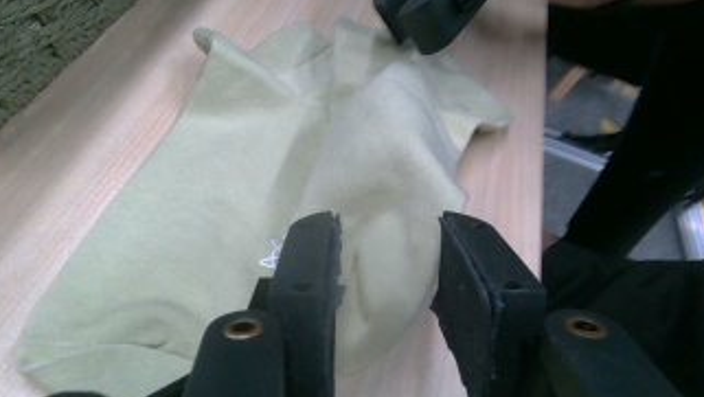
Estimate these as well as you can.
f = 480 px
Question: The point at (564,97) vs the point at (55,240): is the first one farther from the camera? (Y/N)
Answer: Y.

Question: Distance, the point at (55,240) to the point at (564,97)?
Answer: 59.2 inches.

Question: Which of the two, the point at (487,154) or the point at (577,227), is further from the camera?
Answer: The point at (577,227).

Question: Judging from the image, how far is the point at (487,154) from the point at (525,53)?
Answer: 3.7 inches.

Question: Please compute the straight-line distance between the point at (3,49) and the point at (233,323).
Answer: 5.6 inches.

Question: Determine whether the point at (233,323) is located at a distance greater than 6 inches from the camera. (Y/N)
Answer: N.

